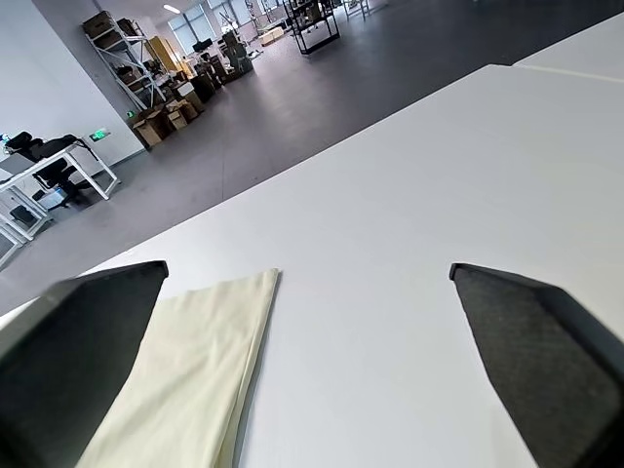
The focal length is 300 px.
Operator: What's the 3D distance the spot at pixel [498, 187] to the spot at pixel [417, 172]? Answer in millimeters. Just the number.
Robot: 100
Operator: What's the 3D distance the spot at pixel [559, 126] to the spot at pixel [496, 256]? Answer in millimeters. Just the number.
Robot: 210
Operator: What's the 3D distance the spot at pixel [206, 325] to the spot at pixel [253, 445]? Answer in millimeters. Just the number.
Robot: 147
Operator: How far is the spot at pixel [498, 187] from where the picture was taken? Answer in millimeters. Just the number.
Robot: 299
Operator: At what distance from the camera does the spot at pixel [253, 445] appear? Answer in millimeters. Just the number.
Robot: 211
